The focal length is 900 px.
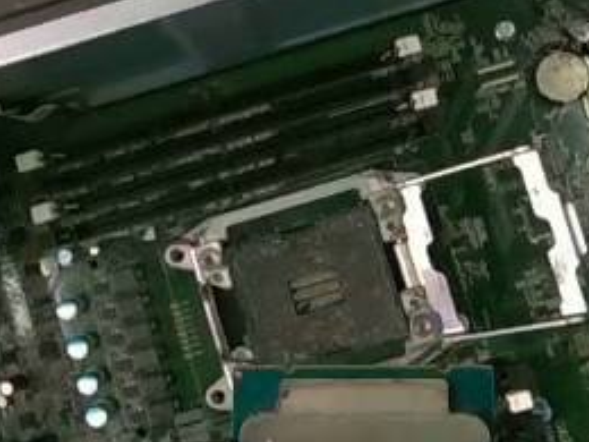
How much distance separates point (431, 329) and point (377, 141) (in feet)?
0.240

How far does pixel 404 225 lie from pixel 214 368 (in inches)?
3.55

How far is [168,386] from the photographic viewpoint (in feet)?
1.143

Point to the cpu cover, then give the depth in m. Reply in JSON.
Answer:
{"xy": [508, 241], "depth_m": 0.345}

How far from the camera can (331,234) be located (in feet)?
1.129

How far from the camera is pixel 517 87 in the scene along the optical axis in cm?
34.2

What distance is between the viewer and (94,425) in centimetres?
34.4

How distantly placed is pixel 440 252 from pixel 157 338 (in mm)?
112

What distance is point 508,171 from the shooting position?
1.129 ft

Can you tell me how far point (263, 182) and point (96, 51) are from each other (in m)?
0.097

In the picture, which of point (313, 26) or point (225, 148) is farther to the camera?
point (225, 148)

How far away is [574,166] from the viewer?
0.343 metres

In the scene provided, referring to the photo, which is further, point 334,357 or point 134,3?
point 334,357

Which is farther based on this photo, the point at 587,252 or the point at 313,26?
the point at 587,252

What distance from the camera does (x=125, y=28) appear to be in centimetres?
20.0

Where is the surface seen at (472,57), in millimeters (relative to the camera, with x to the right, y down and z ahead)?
(69, -63, 343)

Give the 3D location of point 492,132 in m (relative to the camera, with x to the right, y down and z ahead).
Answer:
(0.076, -0.034, 0.343)

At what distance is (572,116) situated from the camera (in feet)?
1.122
